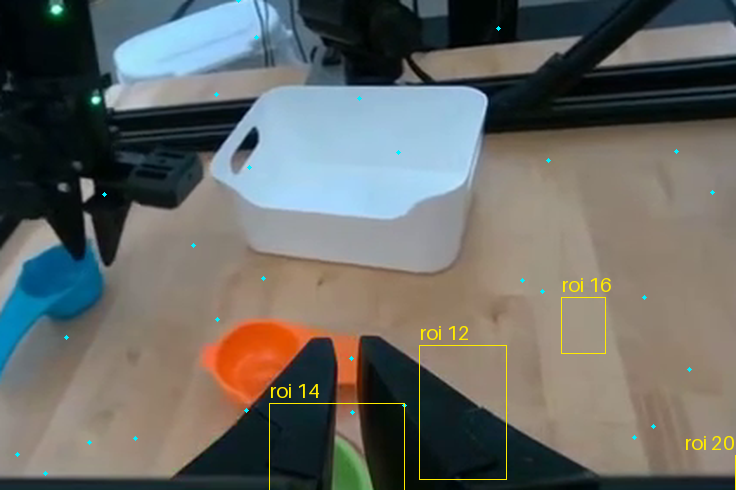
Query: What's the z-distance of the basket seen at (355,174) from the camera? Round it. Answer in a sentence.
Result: Measured from the camera, the basket seen at (355,174) is 52 cm away.
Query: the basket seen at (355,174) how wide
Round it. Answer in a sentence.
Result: The real width of the basket seen at (355,174) is roughly 20 cm.
